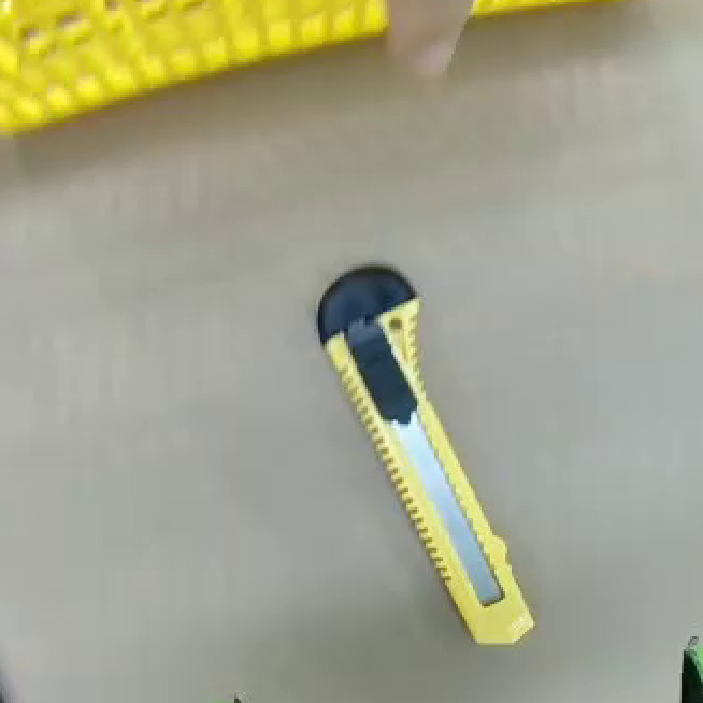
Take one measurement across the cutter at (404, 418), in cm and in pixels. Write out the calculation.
Real span ≈ 14.3 cm
Edge pixels: (352, 269), (485, 644)
Span in pixels = sqrt((485 - 352)^2 + (644 - 269)^2) = 398 px
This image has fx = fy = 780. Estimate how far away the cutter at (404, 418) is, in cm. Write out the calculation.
Depth = focal length * real span / span in pixels = 780 * 14.3 / 398 = 28.0 cm
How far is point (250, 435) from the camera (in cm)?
27.8
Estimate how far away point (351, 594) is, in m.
0.282
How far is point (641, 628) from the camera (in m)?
0.290
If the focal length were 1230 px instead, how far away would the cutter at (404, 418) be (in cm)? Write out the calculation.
Depth = focal length * real span / span in pixels = 1230 * 14.3 / 398 = 44.2 cm
